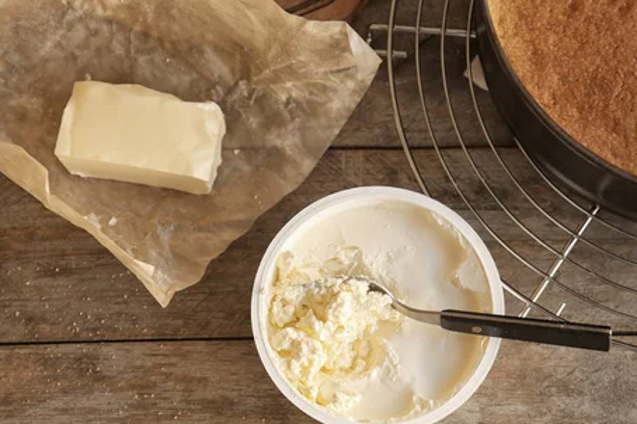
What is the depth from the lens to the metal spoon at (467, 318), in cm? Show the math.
Edge pixels: (351, 278), (613, 330)
True size parallel to the image plane: about 12.1 cm
Size in pixels = sqrt((613 - 351)^2 + (330 - 278)^2) = 267 px
Focal length: about 1260 px
Distance from the camera = focal length * true size / size in pixels = 1260 * 12.1 / 267 = 57.1 cm
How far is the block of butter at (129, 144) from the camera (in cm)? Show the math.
Edge pixels: (59, 123), (221, 148)
True size parallel to the image plane: about 8.1 cm
Size in pixels = sqrt((221 - 59)^2 + (148 - 123)^2) = 164 px
Distance from the camera = focal length * true size / size in pixels = 1260 * 8.1 / 164 = 62.2 cm
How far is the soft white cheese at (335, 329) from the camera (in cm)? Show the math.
Edge pixels: (341, 248), (341, 412)
True size parallel to the image plane: about 7.9 cm
Size in pixels = 412 - 248 = 164 px
Distance from the camera = focal length * true size / size in pixels = 1260 * 7.9 / 164 = 60.7 cm
